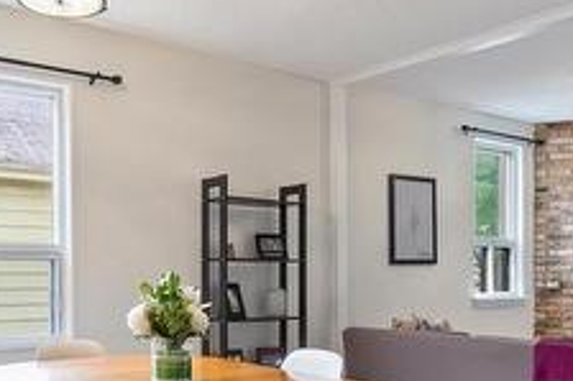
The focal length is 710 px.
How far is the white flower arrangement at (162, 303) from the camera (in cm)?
215.6
